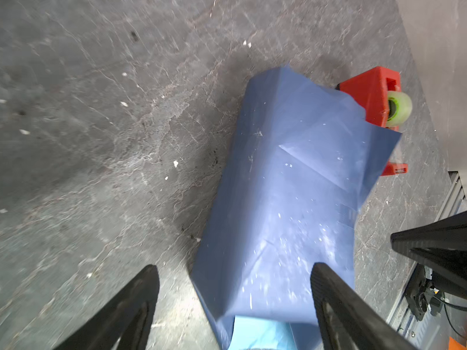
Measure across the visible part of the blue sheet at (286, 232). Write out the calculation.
Actual size ≈ 19.9 cm
Opposite edges: (260, 318), (330, 89)
Apparent size = √((330 − 260)² + (318 − 89)²) = 239 px
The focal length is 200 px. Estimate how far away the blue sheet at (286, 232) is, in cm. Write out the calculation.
Depth = focal length × actual size / apparent size = 200 × 19.9 / 239 = 16.7 cm
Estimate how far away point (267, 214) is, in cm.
15.4
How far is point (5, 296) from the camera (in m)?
0.141
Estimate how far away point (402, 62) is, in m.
0.467
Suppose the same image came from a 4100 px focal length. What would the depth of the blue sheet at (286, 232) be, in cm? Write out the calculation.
Depth = focal length × actual size / apparent size = 4100 × 19.9 / 239 = 341.4 cm
